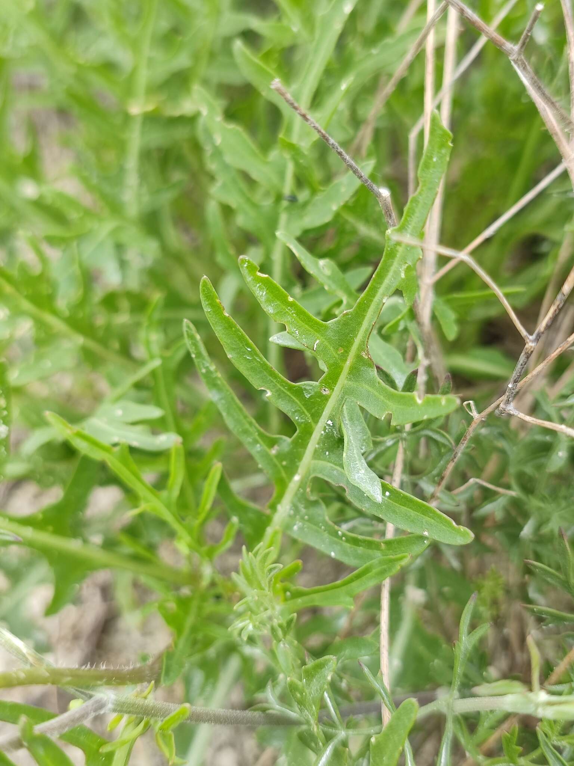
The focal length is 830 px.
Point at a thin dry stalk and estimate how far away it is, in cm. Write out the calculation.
Position in the image: (438, 201)
Endpoints: (420, 394), (451, 8)
Size in the image = √((451 − 420)² + (394 − 8)²) = 387 px
Physical size ≈ 9.0 cm
Depth = focal length × physical size / size in the image = 830 × 9.0 / 387 = 19.3 cm
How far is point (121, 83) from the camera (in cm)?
25.1
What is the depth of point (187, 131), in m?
0.263
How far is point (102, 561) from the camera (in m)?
0.208
